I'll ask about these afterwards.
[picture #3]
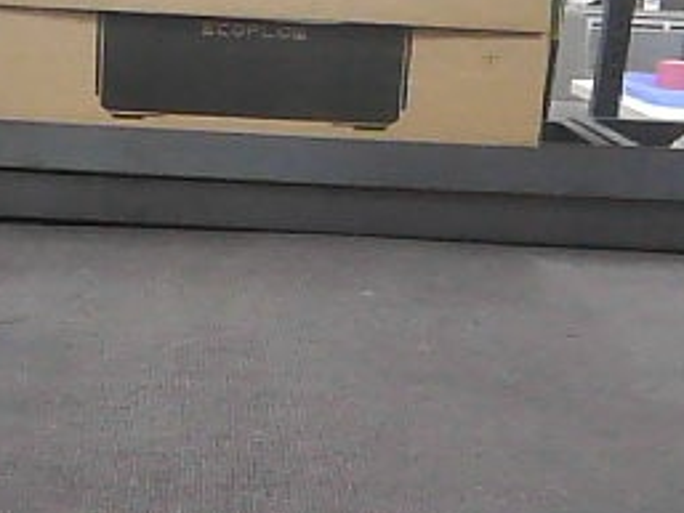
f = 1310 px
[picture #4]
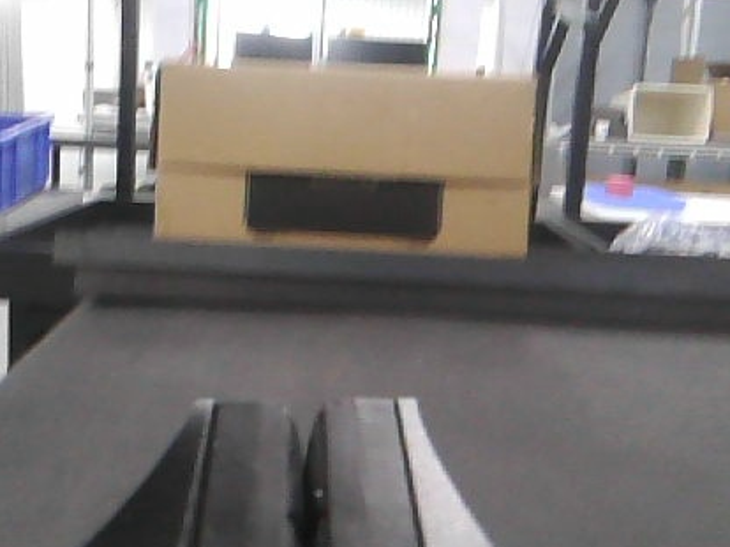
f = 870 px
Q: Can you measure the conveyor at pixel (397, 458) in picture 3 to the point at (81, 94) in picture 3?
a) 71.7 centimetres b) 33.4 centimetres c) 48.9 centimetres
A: c)
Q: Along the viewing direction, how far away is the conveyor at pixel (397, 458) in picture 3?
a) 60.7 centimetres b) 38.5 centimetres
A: a)
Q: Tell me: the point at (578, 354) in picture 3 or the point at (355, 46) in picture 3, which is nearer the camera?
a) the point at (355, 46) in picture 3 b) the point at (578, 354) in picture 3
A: b)
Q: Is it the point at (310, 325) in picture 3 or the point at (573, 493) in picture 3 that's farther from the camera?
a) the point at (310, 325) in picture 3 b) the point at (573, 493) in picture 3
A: a)
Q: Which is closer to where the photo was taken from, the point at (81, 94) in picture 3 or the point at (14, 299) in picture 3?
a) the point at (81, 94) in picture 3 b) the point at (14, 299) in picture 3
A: b)
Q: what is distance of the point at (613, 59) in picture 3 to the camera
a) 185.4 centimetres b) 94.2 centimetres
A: a)
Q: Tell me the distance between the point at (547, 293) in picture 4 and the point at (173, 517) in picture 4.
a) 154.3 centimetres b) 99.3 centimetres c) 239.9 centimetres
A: b)
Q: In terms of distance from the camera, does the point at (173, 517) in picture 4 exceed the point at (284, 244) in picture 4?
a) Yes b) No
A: b)
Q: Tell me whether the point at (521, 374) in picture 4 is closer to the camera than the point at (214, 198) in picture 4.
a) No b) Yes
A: b)
